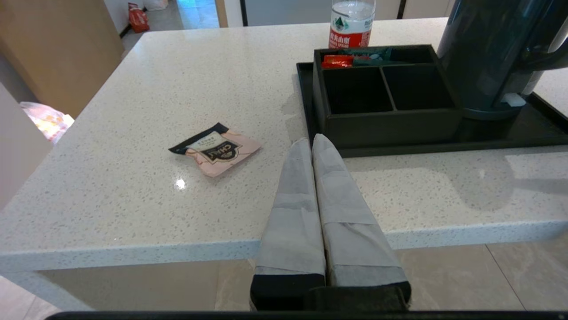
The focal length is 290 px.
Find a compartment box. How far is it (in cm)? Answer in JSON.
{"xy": [385, 105], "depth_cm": 34.7}
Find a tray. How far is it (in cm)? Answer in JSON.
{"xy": [537, 129], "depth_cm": 39.2}
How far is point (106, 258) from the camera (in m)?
0.306
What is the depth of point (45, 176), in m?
0.368
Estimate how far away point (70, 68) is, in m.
1.765
